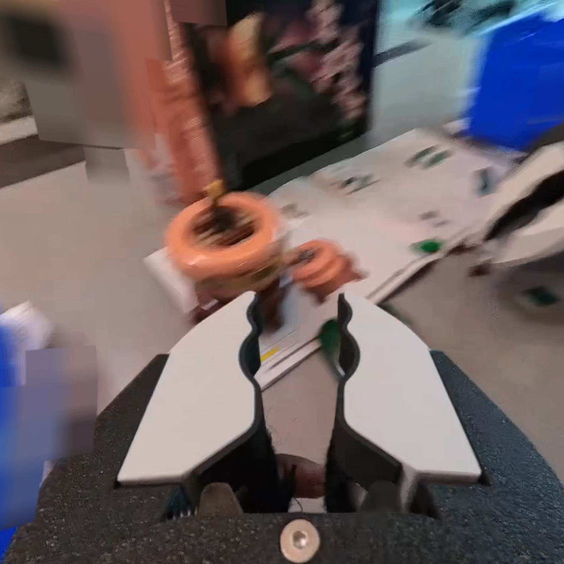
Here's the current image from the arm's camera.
(1) I want to know how far the surface at (x=190, y=391) is from the camera. Use a full sentence.
Solution: The z-distance from the camera to the surface at (x=190, y=391) is 3.2 inches.
(2) Depth check: which is nearer the camera, the surface at (x=181, y=251) or the surface at (x=239, y=458)? Use a full sentence.
Solution: In the comparison between the surface at (x=181, y=251) and the surface at (x=239, y=458), the closer to the camera is the surface at (x=239, y=458).
(3) Work out how far the surface at (x=295, y=333) is from the camera's viewpoint. Use a full sentence.
Solution: Measured from the camera, the surface at (x=295, y=333) is 9.6 inches away.
(4) Are the camera and the surface at (x=462, y=397) more than 1 inch apart?
Solution: Yes
(5) In this picture, how far from the camera is the surface at (x=509, y=89)? Use a full sentence.
Solution: The surface at (x=509, y=89) sits 14.1 inches from the camera.
(6) Please tell me the depth of the surface at (x=105, y=226) as seen from the camera. Use a full sentence.
Solution: The camera is separated from the surface at (x=105, y=226) by 13.8 inches.
(7) In the actual world, the surface at (x=462, y=397) is how far from the surface at (x=509, y=89)? Reply in plain English.
Solution: Straight-line distance, the surface at (x=462, y=397) to the surface at (x=509, y=89): 16.5 inches.
(8) how far between the surface at (x=295, y=333) and the surface at (x=190, y=391)
Use a full sentence.
Solution: In the real scene, the surface at (x=295, y=333) and the surface at (x=190, y=391) are separated by 6.6 inches, point to point.
